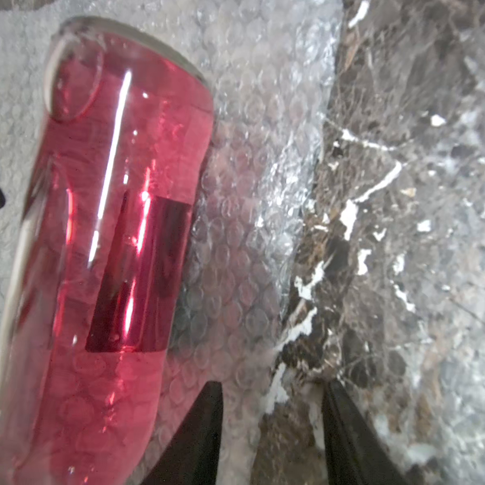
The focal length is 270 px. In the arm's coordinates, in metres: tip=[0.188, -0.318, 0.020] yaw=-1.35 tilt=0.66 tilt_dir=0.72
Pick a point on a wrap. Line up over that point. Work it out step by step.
Wrap: pixel (256, 168)
Where the gripper would land: (282, 385)
Offset right in the picture ≈ -0.011 m
Offset up in the picture ≈ 0.080 m
Picture right, in the arm's axes = (cos(yaw), sin(yaw)) = (cos(-1.35), sin(-1.35)) = (0.219, -0.976)
Picture up, in the arm's axes = (-sin(yaw), cos(yaw)) = (0.976, 0.219)
Move = offset right × picture right + offset up × picture up = -0.011 × (0.219, -0.976) + 0.080 × (0.976, 0.219) = (0.076, 0.028) m
Goal = tip + move = (0.188, -0.318) + (0.076, 0.028) = (0.264, -0.290) m
Length of the move = √(0.076² + 0.028²) = 0.081 m
Already lined up (within 0.02 m)? 0.081 ≥ 0.02, so no
